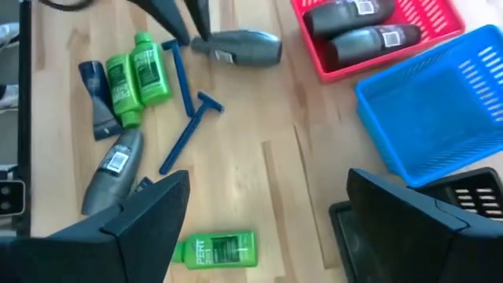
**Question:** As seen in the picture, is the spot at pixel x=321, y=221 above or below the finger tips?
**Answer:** below

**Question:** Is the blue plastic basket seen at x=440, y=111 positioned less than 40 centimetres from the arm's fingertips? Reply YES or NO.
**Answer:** YES

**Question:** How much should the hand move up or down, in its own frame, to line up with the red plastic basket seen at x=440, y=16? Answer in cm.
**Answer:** 8.6 up

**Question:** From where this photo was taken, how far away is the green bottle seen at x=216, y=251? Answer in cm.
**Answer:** 27.4

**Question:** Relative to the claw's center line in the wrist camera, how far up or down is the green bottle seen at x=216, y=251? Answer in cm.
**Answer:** 15.1 down

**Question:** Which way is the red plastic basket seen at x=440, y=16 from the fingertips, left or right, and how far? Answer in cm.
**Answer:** 20.5 right

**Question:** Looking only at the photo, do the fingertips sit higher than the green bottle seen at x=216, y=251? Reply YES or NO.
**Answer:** YES

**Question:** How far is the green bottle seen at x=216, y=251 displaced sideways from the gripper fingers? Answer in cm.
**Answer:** 4.7 left

